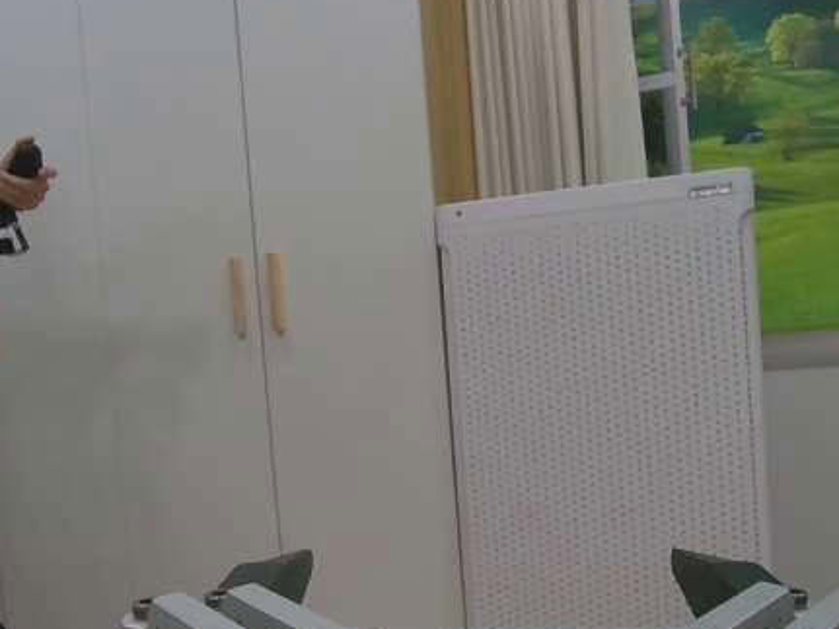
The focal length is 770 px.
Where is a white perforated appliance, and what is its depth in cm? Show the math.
Position in the image: (604, 409)
Edge pixels: (452, 416), (763, 393)
Apparent size = sqrt((763 - 452)^2 + (416 - 393)^2) = 312 px
Physical size ≈ 53.9 cm
Distance = focal length * physical size / apparent size = 770 * 53.9 / 312 = 133.0 cm
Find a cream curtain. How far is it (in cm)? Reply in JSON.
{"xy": [542, 57], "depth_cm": 168.7}
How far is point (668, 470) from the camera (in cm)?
131.9
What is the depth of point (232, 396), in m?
1.598
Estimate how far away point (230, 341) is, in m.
1.588
